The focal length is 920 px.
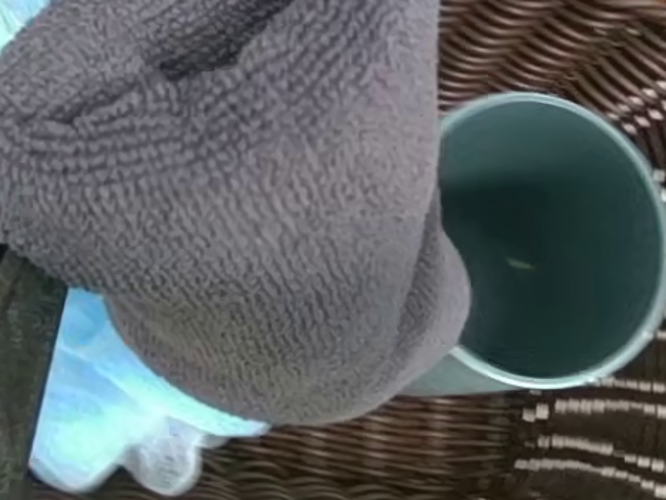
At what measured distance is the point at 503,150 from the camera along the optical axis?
0.257m

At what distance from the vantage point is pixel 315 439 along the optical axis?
31.0 cm

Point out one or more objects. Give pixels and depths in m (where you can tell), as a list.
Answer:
- cup [564,235]: 0.271 m
- dark grey towel [238,136]

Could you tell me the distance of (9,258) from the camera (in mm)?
98

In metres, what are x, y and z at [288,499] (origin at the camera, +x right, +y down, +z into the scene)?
(-0.013, 0.076, 0.283)

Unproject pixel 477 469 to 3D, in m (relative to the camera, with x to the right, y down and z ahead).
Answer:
(0.051, 0.077, 0.323)

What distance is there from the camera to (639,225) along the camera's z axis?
0.790ft

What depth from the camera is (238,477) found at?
29.2cm

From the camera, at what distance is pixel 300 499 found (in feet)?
0.941

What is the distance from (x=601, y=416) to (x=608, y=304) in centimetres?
6.0

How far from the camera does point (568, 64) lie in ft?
0.974

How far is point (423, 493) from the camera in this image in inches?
12.39
